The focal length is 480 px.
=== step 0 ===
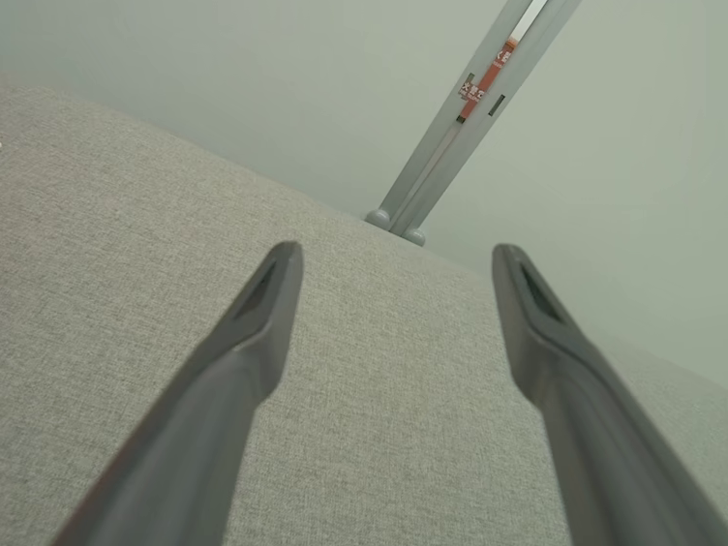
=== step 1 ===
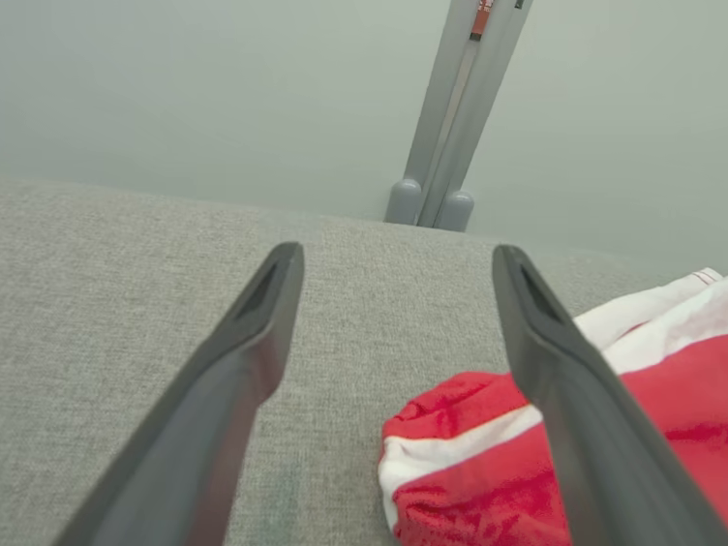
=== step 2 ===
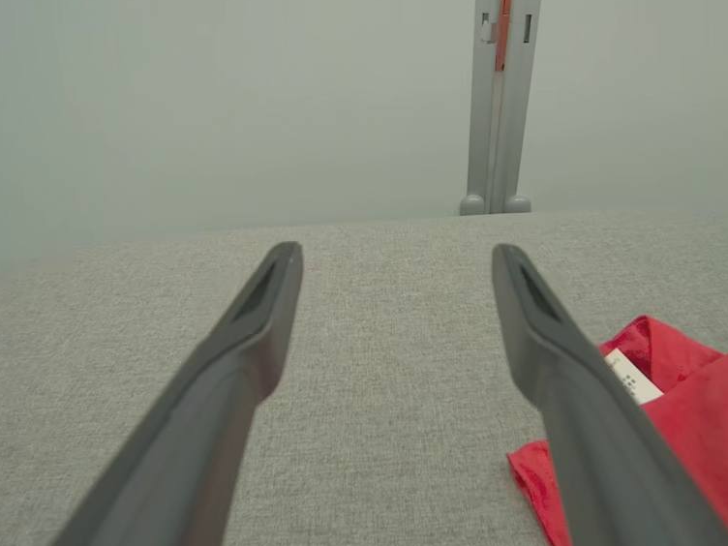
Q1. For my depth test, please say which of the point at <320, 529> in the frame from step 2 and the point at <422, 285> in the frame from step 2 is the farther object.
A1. the point at <422, 285> in the frame from step 2

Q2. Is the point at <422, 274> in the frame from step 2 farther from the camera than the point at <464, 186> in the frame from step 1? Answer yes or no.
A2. no

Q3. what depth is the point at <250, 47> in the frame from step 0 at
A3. about 629 millimeters

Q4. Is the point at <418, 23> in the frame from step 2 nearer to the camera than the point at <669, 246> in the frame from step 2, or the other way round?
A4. the point at <669, 246> in the frame from step 2

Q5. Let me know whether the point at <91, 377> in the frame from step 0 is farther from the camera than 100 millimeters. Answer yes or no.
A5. yes

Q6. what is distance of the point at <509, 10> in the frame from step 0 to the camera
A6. about 603 millimeters

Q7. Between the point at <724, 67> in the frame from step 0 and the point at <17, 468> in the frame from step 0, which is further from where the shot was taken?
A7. the point at <724, 67> in the frame from step 0

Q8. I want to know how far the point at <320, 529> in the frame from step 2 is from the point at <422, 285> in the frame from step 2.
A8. about 168 millimeters

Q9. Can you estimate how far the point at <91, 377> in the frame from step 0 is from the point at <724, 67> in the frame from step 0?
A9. about 840 millimeters

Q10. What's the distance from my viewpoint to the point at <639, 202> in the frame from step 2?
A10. about 720 millimeters

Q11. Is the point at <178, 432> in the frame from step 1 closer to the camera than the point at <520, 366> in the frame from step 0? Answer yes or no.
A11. yes

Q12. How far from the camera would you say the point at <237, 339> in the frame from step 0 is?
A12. about 81 millimeters

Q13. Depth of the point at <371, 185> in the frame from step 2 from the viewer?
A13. about 710 millimeters

